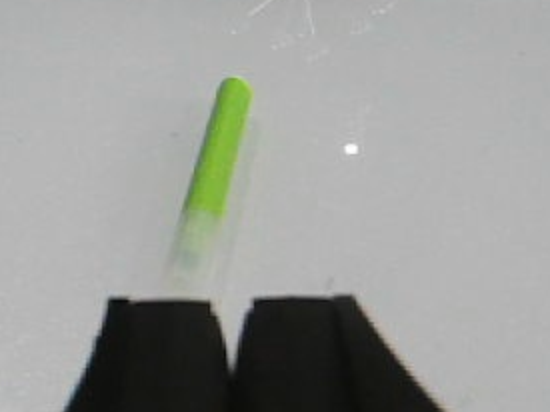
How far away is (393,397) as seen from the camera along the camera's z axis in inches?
3.78

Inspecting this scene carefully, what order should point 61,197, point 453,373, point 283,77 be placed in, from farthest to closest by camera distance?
point 283,77
point 61,197
point 453,373

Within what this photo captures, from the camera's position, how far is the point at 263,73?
469mm

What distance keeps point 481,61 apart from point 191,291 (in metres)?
0.204

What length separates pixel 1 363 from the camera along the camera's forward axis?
12.93 inches

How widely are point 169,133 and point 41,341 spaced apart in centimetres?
12.7

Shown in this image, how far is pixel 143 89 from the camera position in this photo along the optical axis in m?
0.459

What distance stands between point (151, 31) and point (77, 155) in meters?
0.113

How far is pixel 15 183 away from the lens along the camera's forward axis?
15.89 inches

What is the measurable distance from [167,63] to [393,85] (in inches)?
4.36

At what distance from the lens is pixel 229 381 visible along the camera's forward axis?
0.343 ft

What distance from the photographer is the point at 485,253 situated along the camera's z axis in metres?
0.369

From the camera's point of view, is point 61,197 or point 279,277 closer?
point 279,277

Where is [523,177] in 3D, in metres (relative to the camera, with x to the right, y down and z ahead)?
(0.099, -0.012, 0.404)

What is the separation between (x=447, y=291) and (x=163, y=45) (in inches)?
8.40

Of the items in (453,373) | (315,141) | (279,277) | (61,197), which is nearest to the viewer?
(453,373)

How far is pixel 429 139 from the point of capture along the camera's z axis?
426mm

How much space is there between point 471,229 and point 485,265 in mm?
19

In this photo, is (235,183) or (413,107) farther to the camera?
(413,107)

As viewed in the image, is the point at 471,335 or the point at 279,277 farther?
the point at 279,277

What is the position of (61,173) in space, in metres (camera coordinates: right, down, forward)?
(-0.090, -0.014, 0.410)

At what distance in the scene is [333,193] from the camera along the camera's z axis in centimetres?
39.7

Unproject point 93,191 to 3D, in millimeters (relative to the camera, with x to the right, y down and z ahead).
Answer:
(-74, -6, 400)
